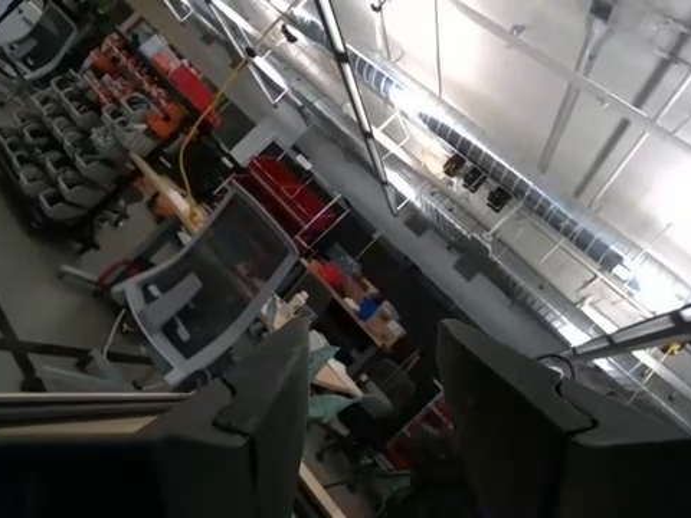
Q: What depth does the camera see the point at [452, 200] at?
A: 451.0 cm
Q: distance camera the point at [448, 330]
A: 10.0 cm
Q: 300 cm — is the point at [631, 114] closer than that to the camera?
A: Yes
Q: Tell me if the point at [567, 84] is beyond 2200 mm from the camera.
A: Yes
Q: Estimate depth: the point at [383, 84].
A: 406.6 cm
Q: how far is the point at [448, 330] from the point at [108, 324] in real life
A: 287.1 cm
